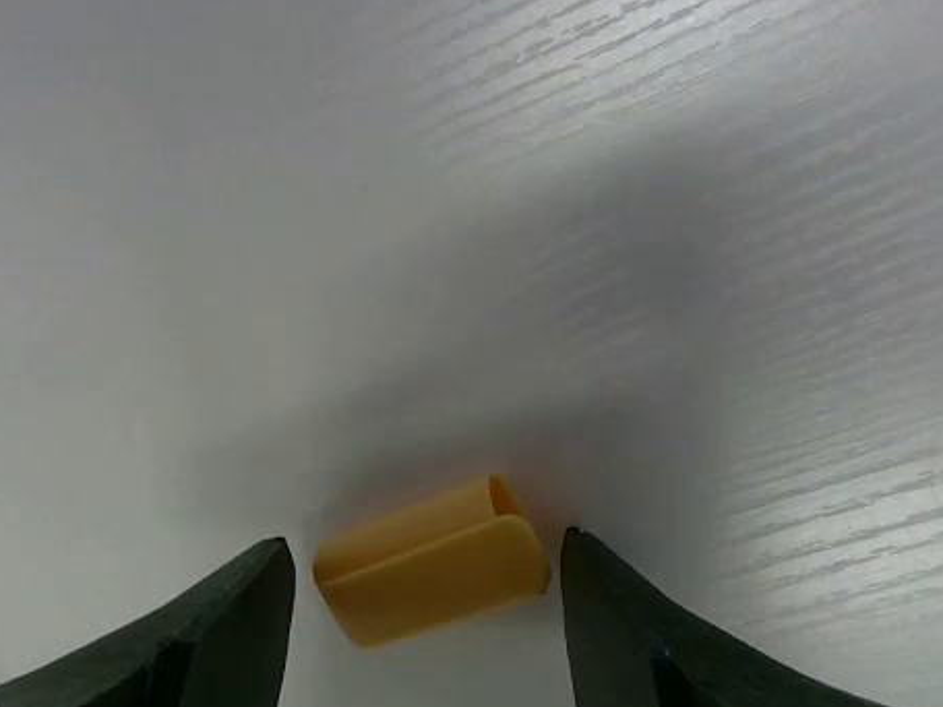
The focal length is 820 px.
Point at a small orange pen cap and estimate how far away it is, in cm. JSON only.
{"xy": [427, 557], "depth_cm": 14.1}
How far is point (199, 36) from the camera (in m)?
0.132
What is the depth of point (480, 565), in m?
0.139
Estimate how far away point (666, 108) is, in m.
0.122
